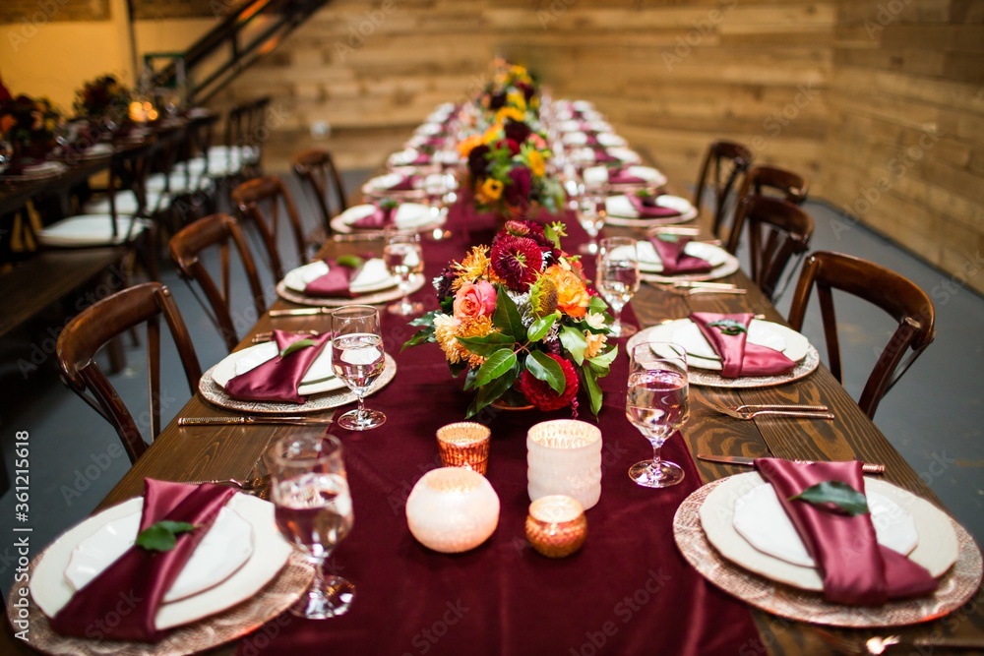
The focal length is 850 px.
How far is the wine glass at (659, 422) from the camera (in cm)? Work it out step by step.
Edge pixels: (657, 342), (657, 488)
Physical size across the line of sight ≈ 20.6 cm
Size in pixels = 488 - 342 = 146 px
Depth = focal length * physical size / size in pixels = 850 * 20.6 / 146 = 119.9 cm
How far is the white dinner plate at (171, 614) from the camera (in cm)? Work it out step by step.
Edge pixels: (35, 567), (291, 554)
Physical size across the line of sight ≈ 30.2 cm
Size in pixels = sqrt((291 - 35)^2 + (567 - 554)^2) = 256 px
Depth = focal length * physical size / size in pixels = 850 * 30.2 / 256 = 100.3 cm
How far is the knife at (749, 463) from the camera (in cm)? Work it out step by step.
Edge pixels: (697, 458), (885, 470)
Physical size across the line of sight ≈ 28.1 cm
Size in pixels = sqrt((885 - 697)^2 + (470 - 458)^2) = 188 px
Depth = focal length * physical size / size in pixels = 850 * 28.1 / 188 = 127.0 cm
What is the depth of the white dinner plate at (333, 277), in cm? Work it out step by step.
Edge pixels: (283, 282), (394, 278)
Physical size across the line of sight ≈ 28.3 cm
Size in pixels = sqrt((394 - 283)^2 + (282 - 278)^2) = 111 px
Depth = focal length * physical size / size in pixels = 850 * 28.3 / 111 = 216.7 cm
